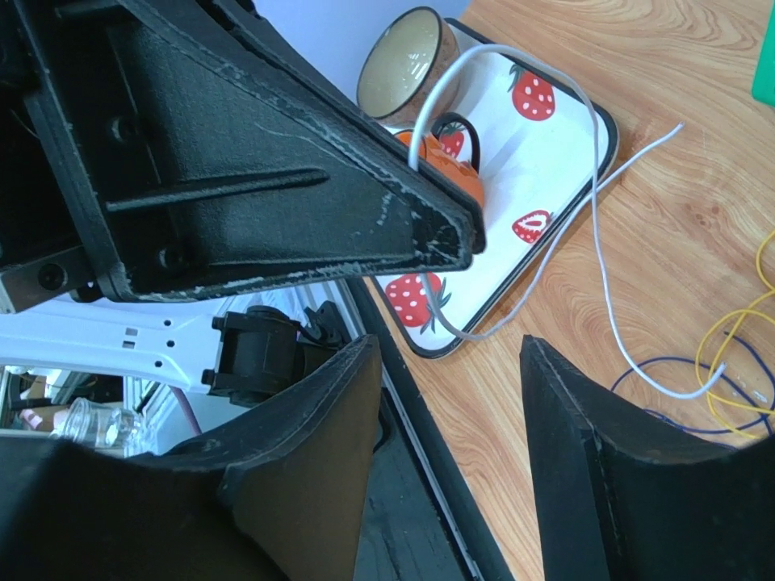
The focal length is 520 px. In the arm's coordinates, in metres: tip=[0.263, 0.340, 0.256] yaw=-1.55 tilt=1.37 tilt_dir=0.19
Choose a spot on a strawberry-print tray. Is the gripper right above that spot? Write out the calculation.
Strawberry-print tray: pixel (526, 114)
Spot straight below the gripper: (704, 441)
Error right in the picture ≈ -0.096 m
Error up in the picture ≈ 0.307 m
Picture right, in the arm's axes = (cos(yaw), sin(yaw)) = (cos(-1.55), sin(-1.55)) = (0.021, -1.000)
Picture up, in the arm's axes = (-sin(yaw), cos(yaw)) = (1.000, 0.021)
Move = error right * picture right + error up * picture up = -0.096 * (0.021, -1.000) + 0.307 * (1.000, 0.021) = (0.305, 0.102) m
Target = tip + move = (0.263, 0.340) + (0.305, 0.102) = (0.568, 0.442) m
Length of the move = sqrt(0.305^2 + 0.102^2) = 0.322 m
Lined up (within 0.02 m)? 0.322 >= 0.02, so no
